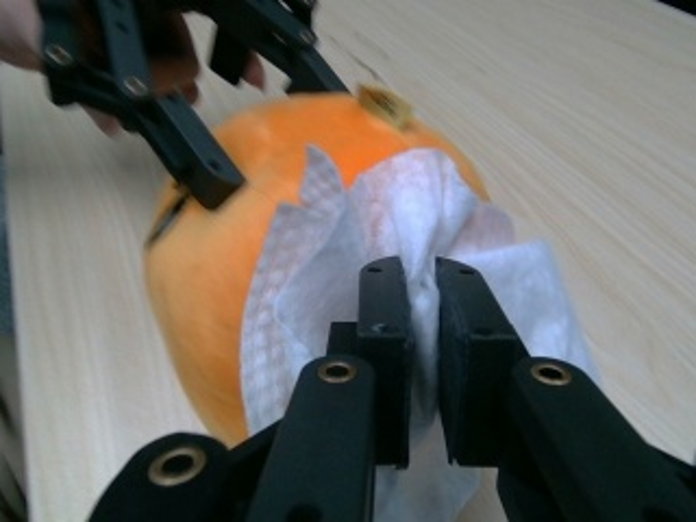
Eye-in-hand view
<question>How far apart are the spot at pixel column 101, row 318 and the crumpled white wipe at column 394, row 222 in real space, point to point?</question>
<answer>166 millimeters</answer>
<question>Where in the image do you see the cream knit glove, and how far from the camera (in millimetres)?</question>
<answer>No cream knit glove in view, so I can't say.</answer>
